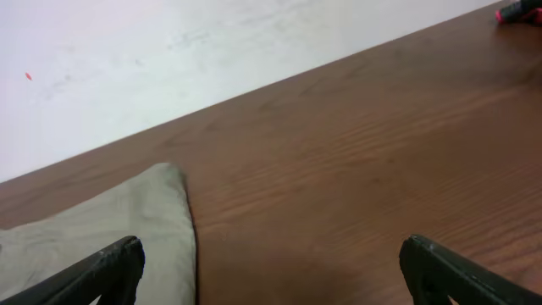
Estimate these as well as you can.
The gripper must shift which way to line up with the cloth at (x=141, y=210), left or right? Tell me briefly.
Measured against the claw, the cloth at (x=141, y=210) lies left.
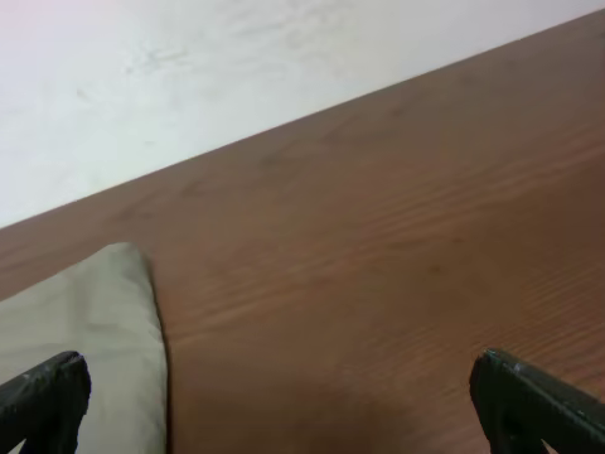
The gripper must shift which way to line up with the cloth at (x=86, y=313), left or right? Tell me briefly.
Measured against the claw, the cloth at (x=86, y=313) lies left.
